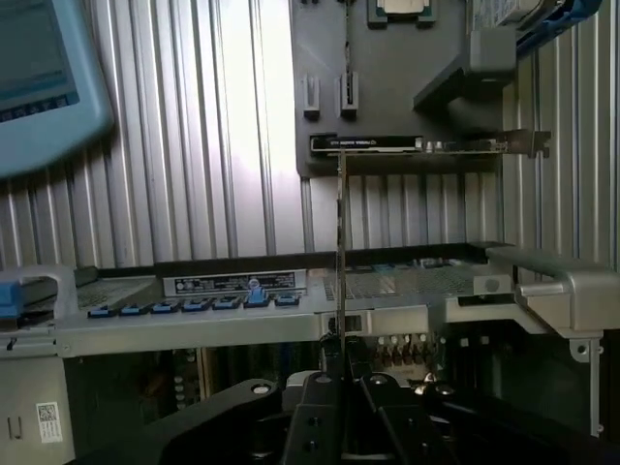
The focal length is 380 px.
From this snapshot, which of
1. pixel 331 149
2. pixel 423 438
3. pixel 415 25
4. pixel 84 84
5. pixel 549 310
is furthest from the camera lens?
pixel 415 25

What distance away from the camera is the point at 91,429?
0.255 metres

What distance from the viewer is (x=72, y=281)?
0.258 m

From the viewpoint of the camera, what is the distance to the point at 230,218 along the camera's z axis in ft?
1.266

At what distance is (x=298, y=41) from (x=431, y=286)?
0.864ft

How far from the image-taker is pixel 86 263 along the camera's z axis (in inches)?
15.24

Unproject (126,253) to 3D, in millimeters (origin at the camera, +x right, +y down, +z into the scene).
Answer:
(-187, 17, 387)

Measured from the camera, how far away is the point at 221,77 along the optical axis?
37.5 cm

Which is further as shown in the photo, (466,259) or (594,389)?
(466,259)

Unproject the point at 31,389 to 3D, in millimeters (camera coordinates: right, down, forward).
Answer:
(-172, 95, 233)

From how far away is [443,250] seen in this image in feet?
1.239

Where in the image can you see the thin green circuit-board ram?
(341,242)

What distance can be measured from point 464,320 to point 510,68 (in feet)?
0.535

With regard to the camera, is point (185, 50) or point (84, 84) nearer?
point (84, 84)

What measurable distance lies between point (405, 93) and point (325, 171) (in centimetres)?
10.9

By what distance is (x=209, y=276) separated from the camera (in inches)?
14.83

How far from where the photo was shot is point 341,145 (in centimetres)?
30.7

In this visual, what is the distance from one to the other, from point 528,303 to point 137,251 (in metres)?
0.347
